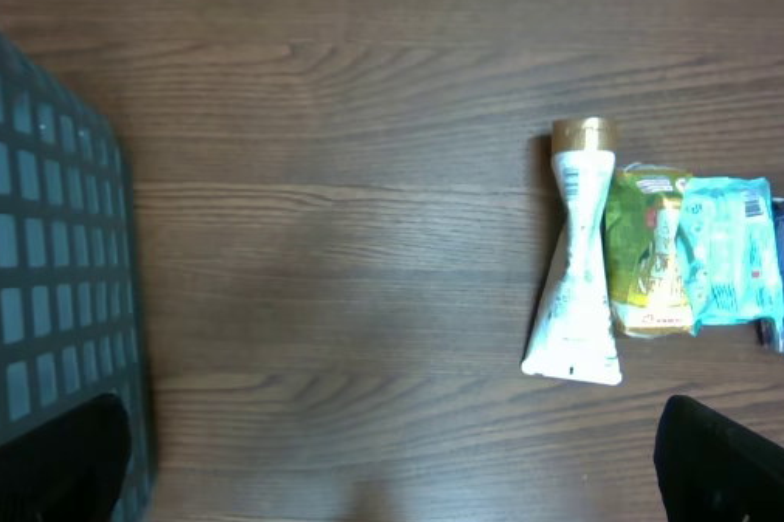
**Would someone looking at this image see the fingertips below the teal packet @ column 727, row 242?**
yes

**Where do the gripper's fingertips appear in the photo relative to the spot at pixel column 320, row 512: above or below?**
above

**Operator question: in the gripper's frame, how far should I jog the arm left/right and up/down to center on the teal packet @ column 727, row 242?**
right by 28.1 cm, down by 10.4 cm

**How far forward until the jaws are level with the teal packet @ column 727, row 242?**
29.7 cm

